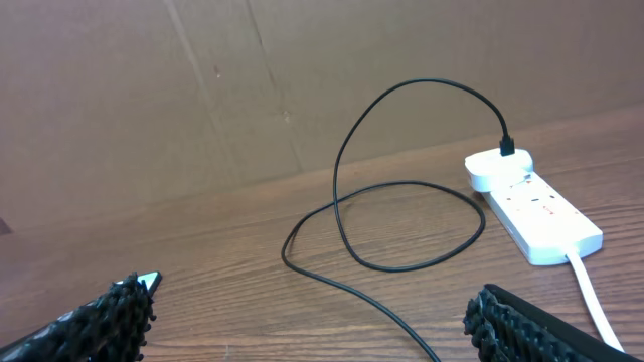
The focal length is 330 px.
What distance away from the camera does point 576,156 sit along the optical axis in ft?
1.440

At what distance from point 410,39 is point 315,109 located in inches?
7.77

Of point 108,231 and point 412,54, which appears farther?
point 108,231

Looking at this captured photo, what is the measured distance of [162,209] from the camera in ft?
2.283

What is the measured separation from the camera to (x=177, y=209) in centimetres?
67.2

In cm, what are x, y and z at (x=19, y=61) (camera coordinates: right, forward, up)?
(-59.2, 64.0, 23.2)

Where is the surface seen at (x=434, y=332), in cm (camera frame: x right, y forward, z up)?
(9.7, 27.2, -12.9)

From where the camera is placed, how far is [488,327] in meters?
0.089

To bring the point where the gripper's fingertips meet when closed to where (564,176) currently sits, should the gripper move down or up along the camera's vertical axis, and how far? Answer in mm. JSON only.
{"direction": "up", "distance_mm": 38}

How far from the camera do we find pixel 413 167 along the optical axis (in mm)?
545

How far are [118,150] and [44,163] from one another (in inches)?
7.96

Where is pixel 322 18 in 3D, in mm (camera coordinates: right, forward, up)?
(6, 536, 265)

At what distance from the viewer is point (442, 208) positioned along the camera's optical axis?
420 mm

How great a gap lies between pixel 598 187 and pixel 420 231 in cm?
20.7

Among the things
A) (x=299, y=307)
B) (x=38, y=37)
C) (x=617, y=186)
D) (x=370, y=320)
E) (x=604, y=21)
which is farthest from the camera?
(x=38, y=37)

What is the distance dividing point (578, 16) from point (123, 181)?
2.958ft

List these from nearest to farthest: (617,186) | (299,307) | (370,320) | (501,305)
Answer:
1. (501,305)
2. (370,320)
3. (299,307)
4. (617,186)

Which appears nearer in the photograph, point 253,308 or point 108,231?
point 253,308

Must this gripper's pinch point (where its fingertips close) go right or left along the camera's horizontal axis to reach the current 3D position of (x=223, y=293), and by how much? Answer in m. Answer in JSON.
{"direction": "left", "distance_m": 0.115}

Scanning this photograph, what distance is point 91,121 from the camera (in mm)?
676

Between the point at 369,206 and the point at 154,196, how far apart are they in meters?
0.518

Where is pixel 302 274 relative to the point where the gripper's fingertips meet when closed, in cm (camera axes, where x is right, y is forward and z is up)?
(-1.9, 29.0, -7.7)

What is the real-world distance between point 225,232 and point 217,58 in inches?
12.25

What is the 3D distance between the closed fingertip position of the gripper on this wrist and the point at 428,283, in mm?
259

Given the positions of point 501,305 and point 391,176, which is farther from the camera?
point 391,176

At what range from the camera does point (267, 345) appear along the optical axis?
12.14 inches

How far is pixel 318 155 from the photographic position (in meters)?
0.641
